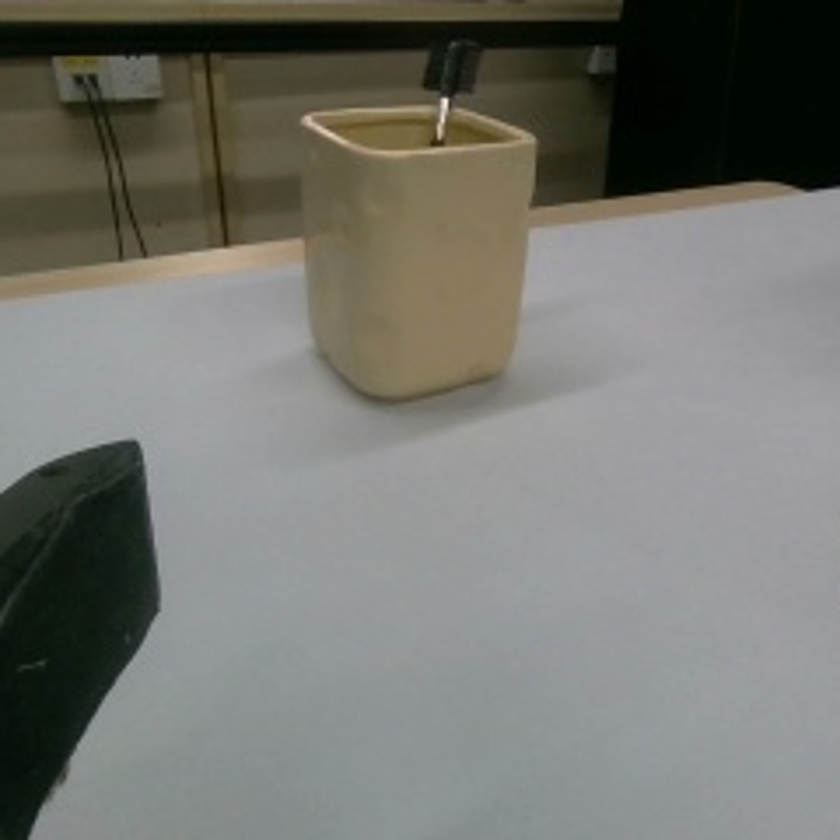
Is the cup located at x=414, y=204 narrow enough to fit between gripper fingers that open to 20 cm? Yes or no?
Yes
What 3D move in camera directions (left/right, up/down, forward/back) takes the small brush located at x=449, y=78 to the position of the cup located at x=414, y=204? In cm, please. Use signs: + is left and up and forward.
1.5, -7.5, -6.2
